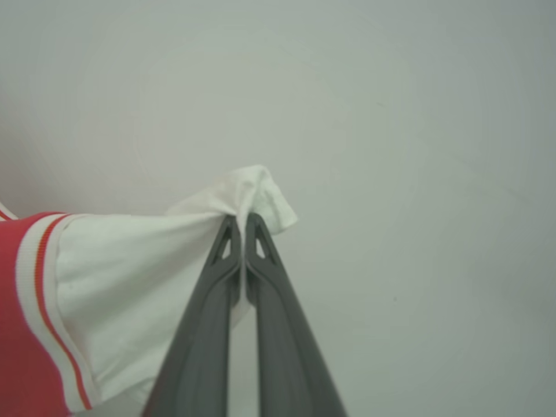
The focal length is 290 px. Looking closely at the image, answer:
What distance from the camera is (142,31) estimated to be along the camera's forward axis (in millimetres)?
263

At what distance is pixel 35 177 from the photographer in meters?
0.28

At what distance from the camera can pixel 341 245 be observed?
1.105ft

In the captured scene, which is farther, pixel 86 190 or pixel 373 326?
pixel 373 326

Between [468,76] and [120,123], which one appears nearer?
[120,123]

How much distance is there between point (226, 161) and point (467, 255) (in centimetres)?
31.0

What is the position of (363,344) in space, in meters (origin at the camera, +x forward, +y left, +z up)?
(0.363, -0.104, -0.168)

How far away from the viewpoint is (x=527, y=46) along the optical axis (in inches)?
11.72

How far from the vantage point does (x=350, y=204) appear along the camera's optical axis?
1.087 feet

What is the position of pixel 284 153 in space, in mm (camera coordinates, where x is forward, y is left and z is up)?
(308, -6, 61)

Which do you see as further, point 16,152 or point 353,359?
point 353,359

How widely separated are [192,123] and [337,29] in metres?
0.18

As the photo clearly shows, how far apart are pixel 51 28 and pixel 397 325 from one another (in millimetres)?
510

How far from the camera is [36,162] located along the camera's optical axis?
0.28 metres

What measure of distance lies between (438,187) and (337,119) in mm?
143

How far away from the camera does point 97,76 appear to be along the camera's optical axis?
0.27m

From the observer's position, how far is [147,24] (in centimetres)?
26.3

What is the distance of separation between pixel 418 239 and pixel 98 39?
413 millimetres

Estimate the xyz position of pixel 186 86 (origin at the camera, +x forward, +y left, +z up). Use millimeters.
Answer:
(280, 95, 128)

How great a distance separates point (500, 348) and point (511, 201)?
18.4 centimetres

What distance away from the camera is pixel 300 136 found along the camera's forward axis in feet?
1.01
